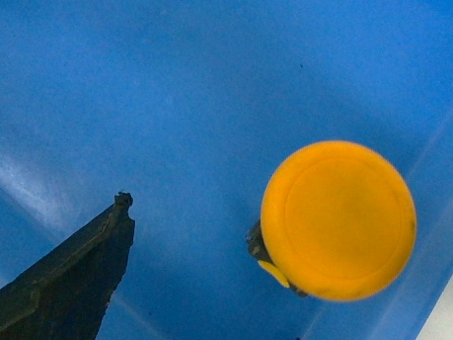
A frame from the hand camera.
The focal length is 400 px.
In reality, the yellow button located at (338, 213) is 37 mm wide.
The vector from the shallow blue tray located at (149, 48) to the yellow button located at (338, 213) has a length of 128 mm.
